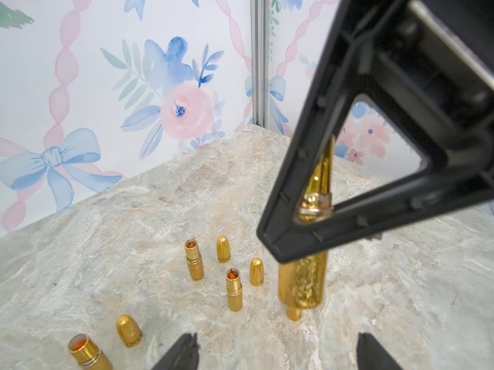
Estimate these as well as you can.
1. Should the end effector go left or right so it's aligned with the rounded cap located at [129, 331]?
Looks like left.
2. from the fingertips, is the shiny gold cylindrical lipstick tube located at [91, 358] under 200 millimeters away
Nope.
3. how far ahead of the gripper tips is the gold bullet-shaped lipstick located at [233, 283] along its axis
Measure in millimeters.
I'd say 156 millimeters.
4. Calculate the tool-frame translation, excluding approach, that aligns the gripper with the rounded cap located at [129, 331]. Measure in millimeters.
To center the rounded cap located at [129, 331] on the tool axis, the gripper moves 158 millimeters to the left and 155 millimeters down.
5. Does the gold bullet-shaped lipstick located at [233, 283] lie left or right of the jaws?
The gold bullet-shaped lipstick located at [233, 283]? left.
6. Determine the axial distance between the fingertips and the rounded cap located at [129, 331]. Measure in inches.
About 4.8 inches, forward only.
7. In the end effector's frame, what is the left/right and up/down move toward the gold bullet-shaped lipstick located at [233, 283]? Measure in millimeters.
You'd move 50 millimeters to the left and 126 millimeters down.
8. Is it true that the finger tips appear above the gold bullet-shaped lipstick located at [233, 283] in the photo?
Nope.
